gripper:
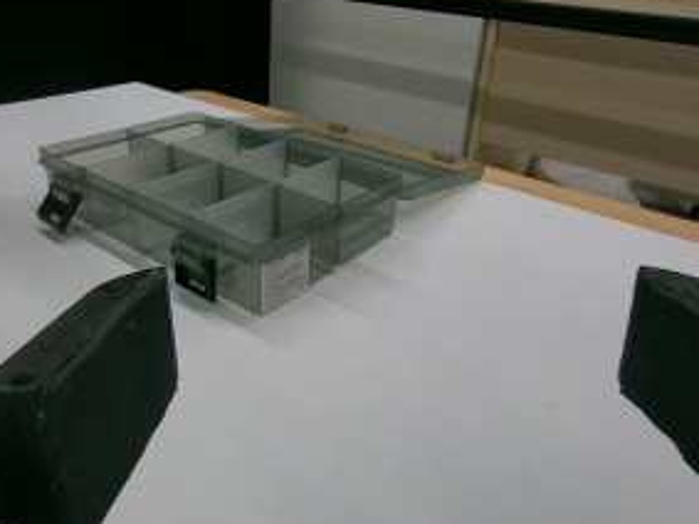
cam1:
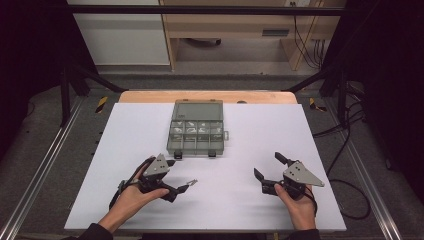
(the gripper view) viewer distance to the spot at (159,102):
0.60 m
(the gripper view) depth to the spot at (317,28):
1.65 m
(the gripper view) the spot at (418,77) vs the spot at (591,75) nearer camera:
The spot at (591,75)
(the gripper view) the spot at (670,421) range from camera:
0.08 m
